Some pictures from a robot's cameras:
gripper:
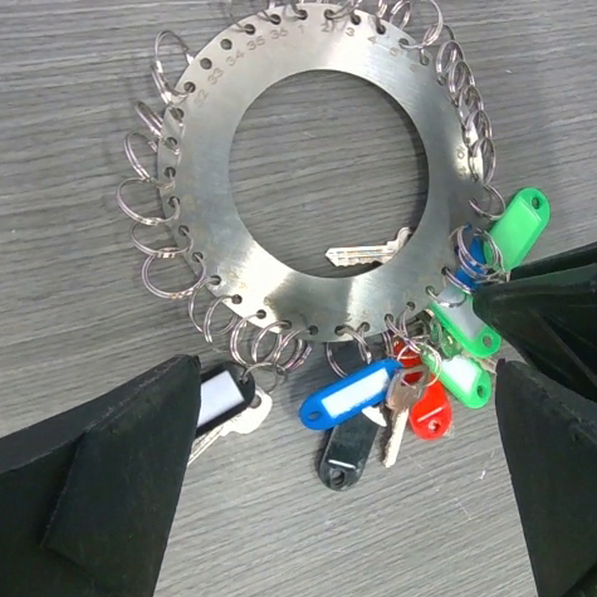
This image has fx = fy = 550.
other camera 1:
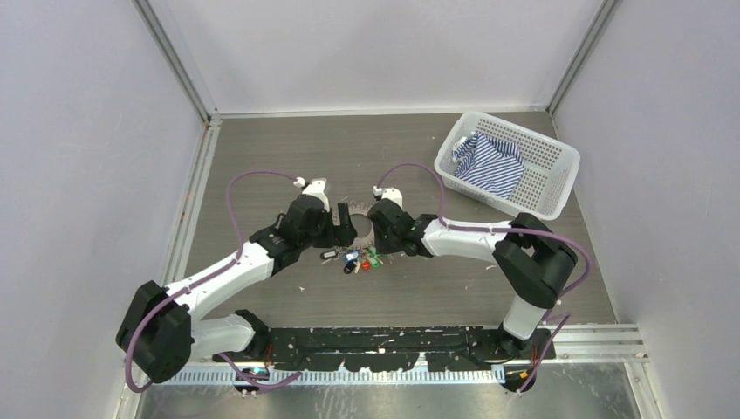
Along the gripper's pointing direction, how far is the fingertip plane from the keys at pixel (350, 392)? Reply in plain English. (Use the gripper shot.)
Moving straight along its axis, the tool tip reaches the level of the keys at pixel (350, 392) after 3.5 centimetres.

